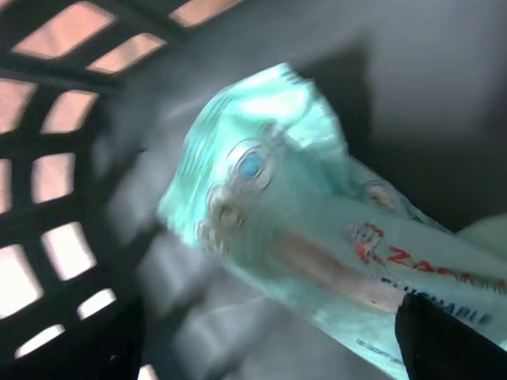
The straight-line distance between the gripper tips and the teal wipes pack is 31 mm.
